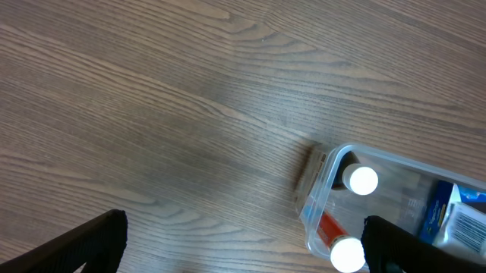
What's the minimum gripper opening that fits around the white cap seen at (360, 177)? Give it in m. No need to be exact. Reply in plain English.
Answer:
The white cap seen at (360, 177) is roughly 0.03 metres across.
Please determine how far apart the container seen at (397, 202) and the white cap seen at (360, 177) are. Give it in m. No need to be exact. Reply in plain English.
Answer:
The estimated distance from the white cap seen at (360, 177) to the container seen at (397, 202) is 0.18 metres.
